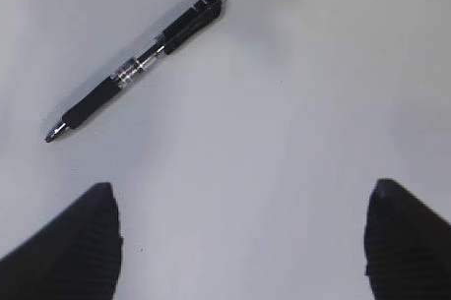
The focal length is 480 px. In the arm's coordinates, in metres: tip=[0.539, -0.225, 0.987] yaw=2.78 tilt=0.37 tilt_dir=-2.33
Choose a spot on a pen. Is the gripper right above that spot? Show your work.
Pen: pixel (137, 64)
Going straight down, the gripper lands at: (190, 108)
Error right in the picture ≈ -0.033 m
Error up in the picture ≈ 0.029 m
Picture right, in the arm's axes = (cos(yaw), sin(yaw)) = (cos(2.78), sin(2.78)) = (-0.935, 0.354)
Picture up, in the arm's axes = (-sin(yaw), cos(yaw)) = (-0.354, -0.935)
Move = error right * picture right + error up * picture up = -0.033 * (-0.935, 0.354) + 0.029 * (-0.354, -0.935) = (0.021, -0.039) m
Goal = tip + move = (0.539, -0.225) + (0.021, -0.039) = (0.560, -0.264) m
Length of the move = sqrt(0.021^2 + (-0.039)^2) = 0.044 m
Lined up (within 0.02 m)? 0.044 >= 0.02, so no
